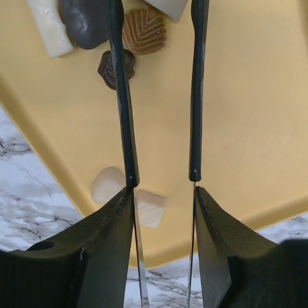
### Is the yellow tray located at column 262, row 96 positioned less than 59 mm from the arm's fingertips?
no

